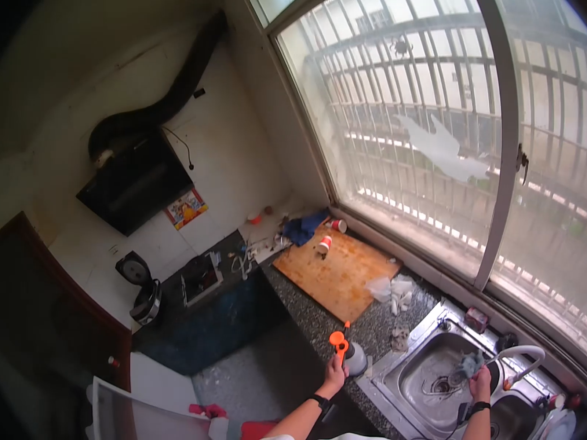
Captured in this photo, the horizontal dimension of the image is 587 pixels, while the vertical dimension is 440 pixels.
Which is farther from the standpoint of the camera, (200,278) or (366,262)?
(200,278)

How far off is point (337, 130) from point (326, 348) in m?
1.131

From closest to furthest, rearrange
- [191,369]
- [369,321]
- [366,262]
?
[369,321] < [366,262] < [191,369]

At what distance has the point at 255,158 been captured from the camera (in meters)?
1.743

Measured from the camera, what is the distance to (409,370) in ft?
2.362

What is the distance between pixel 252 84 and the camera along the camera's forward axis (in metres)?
1.418

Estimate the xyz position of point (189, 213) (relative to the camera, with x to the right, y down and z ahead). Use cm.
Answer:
(-80.3, -5.0, 160.4)

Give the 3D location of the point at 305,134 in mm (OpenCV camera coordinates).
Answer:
(62, -459, 1145)

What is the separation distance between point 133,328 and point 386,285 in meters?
1.828

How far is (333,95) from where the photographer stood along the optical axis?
107.8 cm

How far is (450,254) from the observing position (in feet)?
2.717

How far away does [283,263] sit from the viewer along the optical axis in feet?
4.295

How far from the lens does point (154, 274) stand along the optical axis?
5.204ft

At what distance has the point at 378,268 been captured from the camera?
1.013m

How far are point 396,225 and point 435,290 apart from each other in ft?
1.339

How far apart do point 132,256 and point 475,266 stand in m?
2.086

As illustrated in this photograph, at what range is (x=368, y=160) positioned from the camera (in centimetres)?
114.9

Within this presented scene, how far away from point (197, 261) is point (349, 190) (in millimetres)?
1282

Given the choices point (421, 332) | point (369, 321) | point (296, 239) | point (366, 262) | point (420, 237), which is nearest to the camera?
point (421, 332)

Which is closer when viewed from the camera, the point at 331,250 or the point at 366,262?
the point at 366,262

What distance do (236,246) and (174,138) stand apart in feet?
2.972

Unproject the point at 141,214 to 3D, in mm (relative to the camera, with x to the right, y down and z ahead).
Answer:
(-1186, -46, 1465)

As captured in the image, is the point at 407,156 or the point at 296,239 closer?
the point at 407,156
